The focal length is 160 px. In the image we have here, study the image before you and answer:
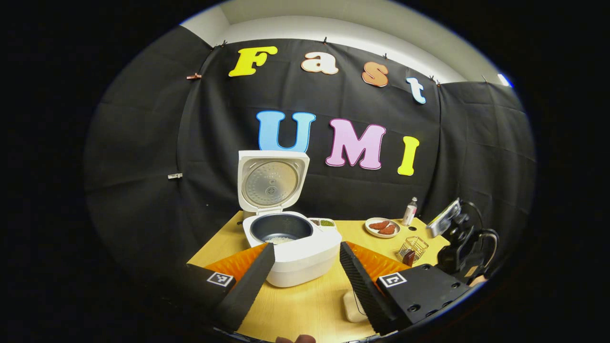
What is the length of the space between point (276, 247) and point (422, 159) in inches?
42.60

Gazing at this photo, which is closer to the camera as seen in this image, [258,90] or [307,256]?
[307,256]

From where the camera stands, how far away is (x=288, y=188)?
536 millimetres

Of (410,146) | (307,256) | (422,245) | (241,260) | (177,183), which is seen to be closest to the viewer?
(241,260)

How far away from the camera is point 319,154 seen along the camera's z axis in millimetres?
810

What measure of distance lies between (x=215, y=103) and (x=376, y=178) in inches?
42.64

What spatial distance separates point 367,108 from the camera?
777 mm

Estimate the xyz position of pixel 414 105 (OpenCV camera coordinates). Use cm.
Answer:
(77.4, -56.0, 75.8)

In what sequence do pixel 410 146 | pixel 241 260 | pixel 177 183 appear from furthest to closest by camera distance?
pixel 410 146 > pixel 177 183 > pixel 241 260

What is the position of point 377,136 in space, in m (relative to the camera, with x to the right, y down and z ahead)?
(0.425, -0.254, 0.803)

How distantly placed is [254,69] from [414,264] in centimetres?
138.5

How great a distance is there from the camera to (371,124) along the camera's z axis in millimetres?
794

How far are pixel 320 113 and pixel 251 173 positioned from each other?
559 millimetres

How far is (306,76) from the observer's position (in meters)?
0.720

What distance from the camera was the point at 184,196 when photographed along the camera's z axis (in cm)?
71.5

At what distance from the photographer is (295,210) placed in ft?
2.791

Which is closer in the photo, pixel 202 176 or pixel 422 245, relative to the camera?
pixel 422 245

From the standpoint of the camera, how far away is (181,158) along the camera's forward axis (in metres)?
0.688

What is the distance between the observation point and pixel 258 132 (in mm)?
758

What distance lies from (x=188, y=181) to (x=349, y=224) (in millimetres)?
985

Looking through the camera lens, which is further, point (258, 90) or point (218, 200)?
point (218, 200)

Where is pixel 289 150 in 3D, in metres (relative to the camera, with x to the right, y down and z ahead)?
(-0.079, -0.147, 0.789)

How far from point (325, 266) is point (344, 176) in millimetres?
590
